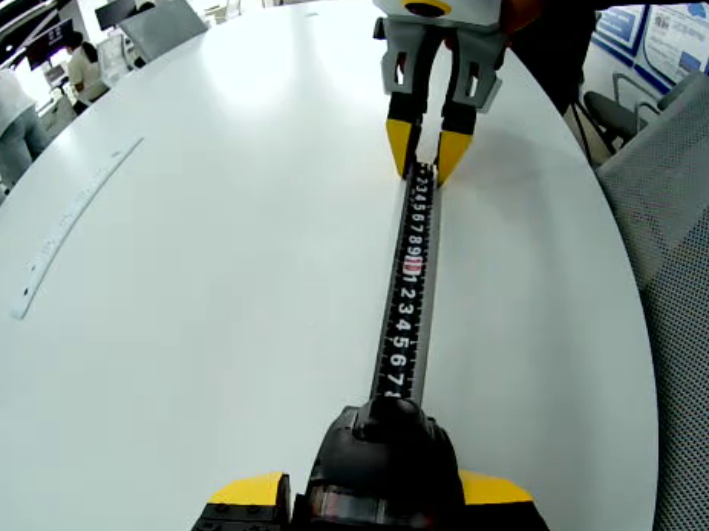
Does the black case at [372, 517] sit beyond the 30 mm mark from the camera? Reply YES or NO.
YES.

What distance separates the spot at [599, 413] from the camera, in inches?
5.3

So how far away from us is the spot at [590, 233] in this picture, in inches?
8.5

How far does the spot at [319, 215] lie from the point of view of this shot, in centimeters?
24.2

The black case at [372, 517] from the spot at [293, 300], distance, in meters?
0.150

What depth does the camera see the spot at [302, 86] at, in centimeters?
40.7

